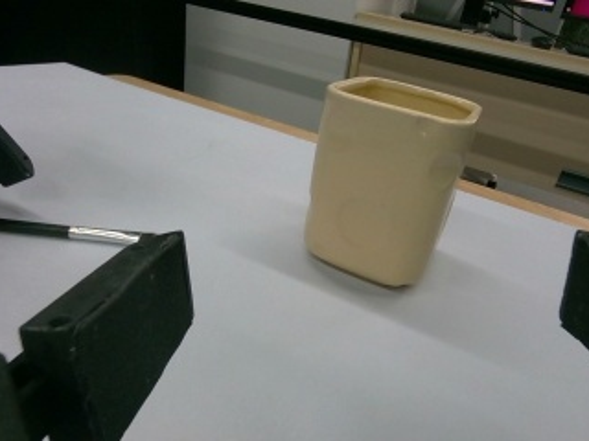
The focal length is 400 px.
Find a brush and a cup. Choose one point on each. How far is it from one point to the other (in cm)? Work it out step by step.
Brush: at (43, 228), depth ≈ 23.3 cm
Cup: at (391, 184), depth ≈ 21.1 cm
Gap across the image ≈ 20.3 cm
Depth gap = 23.3 - 21.1 = 2.2 cm
Straight-line distance = √(gap across the image² + depth gap²) = √(20.3² + 2.2²) = 20.4 cm
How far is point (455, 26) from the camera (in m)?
1.502
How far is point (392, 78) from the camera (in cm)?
143.5
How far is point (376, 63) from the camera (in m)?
1.438
